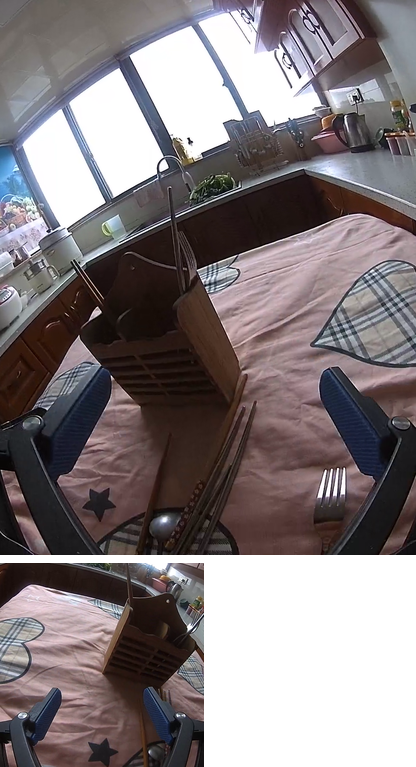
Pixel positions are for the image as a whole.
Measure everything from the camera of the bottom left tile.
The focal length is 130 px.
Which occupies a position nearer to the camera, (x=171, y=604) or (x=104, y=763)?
(x=104, y=763)

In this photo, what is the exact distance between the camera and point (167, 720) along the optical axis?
0.073m

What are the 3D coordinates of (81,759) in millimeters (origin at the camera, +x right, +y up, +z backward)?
(-27, -128, -145)

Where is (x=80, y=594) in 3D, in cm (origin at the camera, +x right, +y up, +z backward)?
(-22.1, 70.8, -120.6)

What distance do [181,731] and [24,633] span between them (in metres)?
0.317

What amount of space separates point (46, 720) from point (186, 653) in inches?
9.54

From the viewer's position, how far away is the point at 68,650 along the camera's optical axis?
0.897 ft

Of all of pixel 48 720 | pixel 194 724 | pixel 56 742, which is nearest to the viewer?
pixel 194 724

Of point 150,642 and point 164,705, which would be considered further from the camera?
point 150,642

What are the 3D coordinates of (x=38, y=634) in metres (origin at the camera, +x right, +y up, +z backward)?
(-0.146, 0.067, -0.274)

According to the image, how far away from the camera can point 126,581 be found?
1108 mm

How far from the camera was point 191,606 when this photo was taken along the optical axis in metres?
0.946

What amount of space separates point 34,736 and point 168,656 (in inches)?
9.17

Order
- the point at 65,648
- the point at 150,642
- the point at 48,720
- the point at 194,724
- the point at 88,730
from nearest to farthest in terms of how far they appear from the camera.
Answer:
the point at 194,724, the point at 48,720, the point at 88,730, the point at 150,642, the point at 65,648

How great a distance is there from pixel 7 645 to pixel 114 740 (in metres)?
0.262

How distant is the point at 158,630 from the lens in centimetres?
21.9

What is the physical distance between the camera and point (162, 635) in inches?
8.00

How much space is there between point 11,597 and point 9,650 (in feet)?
4.586

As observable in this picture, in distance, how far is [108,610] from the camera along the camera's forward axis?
19.07 inches

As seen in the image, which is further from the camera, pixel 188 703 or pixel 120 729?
pixel 188 703

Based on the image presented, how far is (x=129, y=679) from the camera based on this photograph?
0.278 m

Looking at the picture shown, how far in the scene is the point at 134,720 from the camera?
8.44 inches

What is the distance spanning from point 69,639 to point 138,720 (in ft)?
0.734
